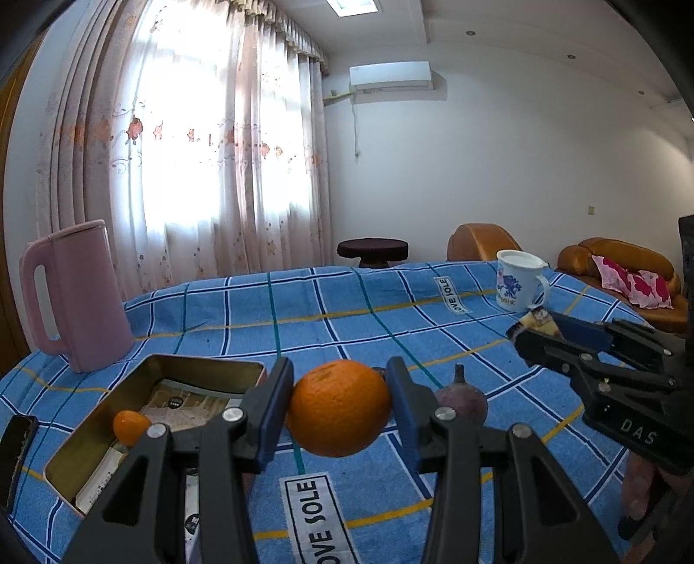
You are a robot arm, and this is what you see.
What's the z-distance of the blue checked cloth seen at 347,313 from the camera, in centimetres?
43 cm
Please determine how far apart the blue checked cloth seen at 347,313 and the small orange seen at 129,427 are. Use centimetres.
35 cm
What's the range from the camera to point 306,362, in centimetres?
31 cm
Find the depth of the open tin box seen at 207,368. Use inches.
9 in
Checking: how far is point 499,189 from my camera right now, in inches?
82 in
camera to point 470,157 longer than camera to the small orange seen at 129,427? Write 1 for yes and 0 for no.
1
